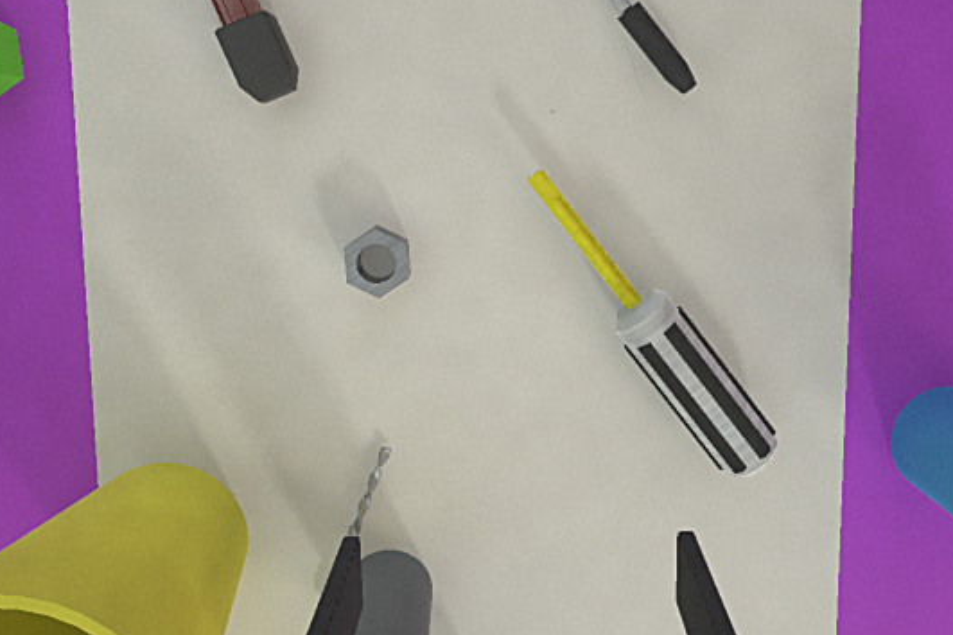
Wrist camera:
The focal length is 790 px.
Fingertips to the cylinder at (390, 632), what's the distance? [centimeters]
~9.4cm
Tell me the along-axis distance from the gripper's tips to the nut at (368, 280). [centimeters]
~10.3cm
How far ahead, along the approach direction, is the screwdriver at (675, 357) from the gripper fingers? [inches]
~3.7in
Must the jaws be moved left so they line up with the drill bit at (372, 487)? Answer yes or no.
yes
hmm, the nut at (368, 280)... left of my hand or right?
left
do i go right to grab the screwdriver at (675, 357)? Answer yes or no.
yes
